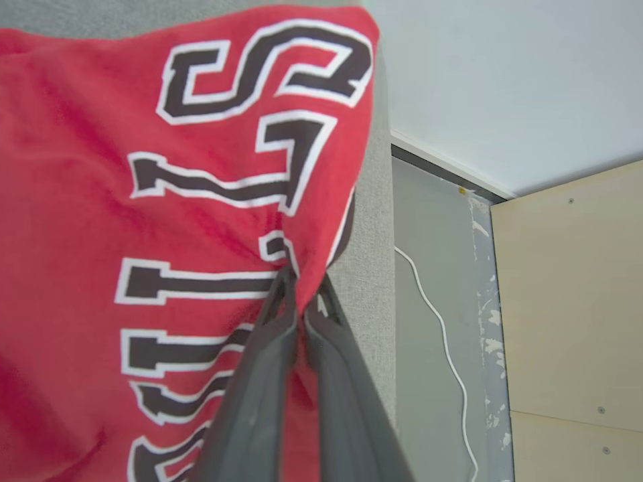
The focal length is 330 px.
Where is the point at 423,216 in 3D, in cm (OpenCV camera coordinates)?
(24.7, -5.9, 80.8)

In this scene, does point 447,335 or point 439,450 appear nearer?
point 439,450

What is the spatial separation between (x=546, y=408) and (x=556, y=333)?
0.566 ft

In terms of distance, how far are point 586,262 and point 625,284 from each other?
0.315 ft

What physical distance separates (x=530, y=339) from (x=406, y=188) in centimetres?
48.8

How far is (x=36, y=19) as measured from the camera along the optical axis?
0.487 ft

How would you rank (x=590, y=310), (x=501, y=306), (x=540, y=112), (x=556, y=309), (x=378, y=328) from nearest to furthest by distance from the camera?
(x=378, y=328) → (x=540, y=112) → (x=590, y=310) → (x=556, y=309) → (x=501, y=306)

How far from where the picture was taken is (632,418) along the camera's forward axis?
563 mm

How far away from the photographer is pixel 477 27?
0.481 metres

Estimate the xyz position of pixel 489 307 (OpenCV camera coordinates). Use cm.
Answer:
(44.5, 17.6, 86.1)

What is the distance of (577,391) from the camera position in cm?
66.3

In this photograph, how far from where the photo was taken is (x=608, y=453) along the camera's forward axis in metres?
0.580

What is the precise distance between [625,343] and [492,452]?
1.183 ft

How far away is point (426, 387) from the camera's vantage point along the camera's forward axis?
0.669 meters

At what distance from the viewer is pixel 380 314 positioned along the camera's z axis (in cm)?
24.1

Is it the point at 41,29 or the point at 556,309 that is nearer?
the point at 41,29

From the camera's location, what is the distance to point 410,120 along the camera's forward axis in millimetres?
666

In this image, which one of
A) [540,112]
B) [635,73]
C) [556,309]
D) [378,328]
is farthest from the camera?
[556,309]

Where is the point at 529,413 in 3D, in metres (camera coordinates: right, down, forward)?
(0.488, 0.404, 0.736)

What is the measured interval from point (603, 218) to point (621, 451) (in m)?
0.475

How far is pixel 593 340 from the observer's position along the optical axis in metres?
0.672

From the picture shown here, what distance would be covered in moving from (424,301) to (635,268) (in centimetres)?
41.3

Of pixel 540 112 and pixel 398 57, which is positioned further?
pixel 540 112
